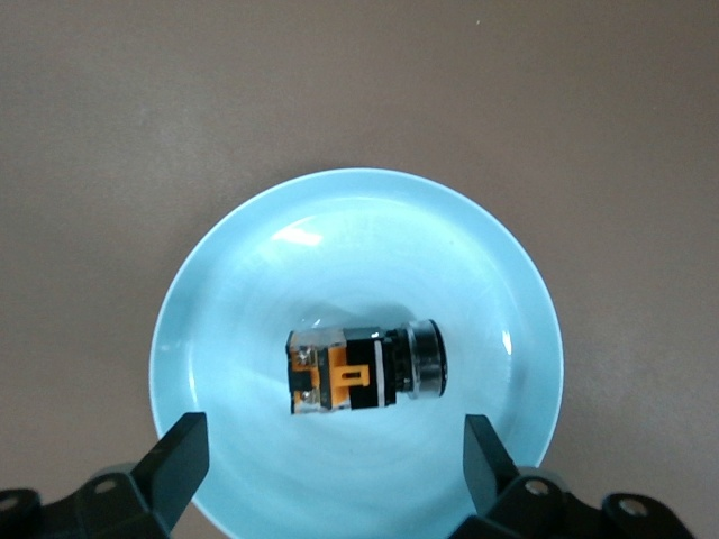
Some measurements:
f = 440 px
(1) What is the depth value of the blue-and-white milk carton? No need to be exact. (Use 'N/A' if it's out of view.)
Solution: N/A
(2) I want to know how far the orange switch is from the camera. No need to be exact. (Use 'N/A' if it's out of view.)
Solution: 18 cm
